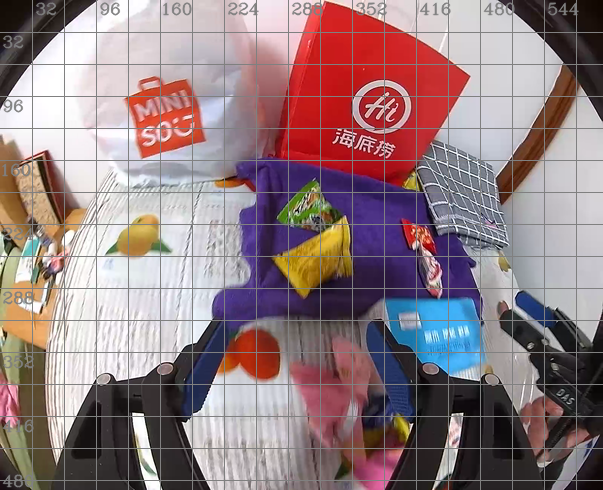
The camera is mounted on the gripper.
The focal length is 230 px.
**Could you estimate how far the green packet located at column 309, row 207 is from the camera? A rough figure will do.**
Estimated at 0.26 m.

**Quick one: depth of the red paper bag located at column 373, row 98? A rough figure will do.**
Somewhere near 0.23 m.

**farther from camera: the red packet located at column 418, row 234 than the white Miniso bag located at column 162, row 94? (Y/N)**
Y.

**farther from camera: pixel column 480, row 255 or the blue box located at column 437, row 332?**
pixel column 480, row 255

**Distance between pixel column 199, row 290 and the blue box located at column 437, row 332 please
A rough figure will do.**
Roughly 0.25 m.

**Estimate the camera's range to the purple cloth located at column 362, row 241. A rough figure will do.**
It's 0.31 m away.

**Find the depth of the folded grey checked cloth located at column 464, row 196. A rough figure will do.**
I'd say 0.38 m.

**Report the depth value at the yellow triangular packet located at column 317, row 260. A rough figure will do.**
0.22 m or so.

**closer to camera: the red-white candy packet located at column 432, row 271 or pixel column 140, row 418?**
pixel column 140, row 418

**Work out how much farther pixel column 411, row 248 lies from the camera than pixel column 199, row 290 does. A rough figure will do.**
Depth difference is 0.10 m.

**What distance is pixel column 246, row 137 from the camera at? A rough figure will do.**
Roughly 0.26 m.

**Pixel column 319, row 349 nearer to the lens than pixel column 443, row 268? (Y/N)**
Y.

